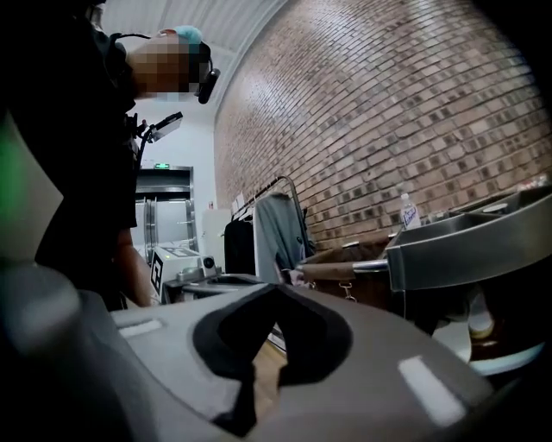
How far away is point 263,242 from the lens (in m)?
0.54

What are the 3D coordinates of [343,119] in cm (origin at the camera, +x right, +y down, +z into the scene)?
(39.1, -60.1, 61.2)

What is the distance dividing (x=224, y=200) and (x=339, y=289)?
8.208 ft

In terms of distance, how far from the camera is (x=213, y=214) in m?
1.98

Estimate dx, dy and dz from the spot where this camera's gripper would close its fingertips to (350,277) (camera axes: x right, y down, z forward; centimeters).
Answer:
(16.3, 6.8, 13.9)

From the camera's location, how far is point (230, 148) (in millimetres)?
2051

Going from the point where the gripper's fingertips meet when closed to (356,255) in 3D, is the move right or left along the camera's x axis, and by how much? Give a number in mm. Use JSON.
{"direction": "right", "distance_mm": 417}

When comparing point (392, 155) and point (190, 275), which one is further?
point (392, 155)

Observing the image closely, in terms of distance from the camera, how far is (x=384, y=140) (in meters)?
0.47

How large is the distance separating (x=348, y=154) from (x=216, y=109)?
183.41 inches

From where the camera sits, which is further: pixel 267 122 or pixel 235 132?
pixel 235 132

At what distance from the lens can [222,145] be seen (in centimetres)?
242.6

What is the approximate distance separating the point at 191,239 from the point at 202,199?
915 millimetres

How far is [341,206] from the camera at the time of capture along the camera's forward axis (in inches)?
27.46

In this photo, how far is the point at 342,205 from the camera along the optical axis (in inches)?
27.26

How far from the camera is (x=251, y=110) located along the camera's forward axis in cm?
144.7

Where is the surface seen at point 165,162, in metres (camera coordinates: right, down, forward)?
(-2.638, -1.365, 2.353)

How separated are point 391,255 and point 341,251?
0.46 m

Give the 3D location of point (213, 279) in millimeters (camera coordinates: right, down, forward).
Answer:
(-93, 84, 169)

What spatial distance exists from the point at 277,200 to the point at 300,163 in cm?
41.6

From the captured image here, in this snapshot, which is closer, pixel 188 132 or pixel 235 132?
pixel 235 132

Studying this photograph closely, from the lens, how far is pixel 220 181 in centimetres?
258.5

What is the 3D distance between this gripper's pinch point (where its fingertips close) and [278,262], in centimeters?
46.0

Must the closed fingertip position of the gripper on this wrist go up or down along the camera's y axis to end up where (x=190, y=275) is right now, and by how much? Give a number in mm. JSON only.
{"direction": "down", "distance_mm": 24}

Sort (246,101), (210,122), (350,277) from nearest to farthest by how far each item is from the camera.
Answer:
(350,277) < (246,101) < (210,122)

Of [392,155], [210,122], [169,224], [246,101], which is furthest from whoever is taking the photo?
[210,122]

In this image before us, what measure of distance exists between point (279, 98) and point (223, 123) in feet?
6.90
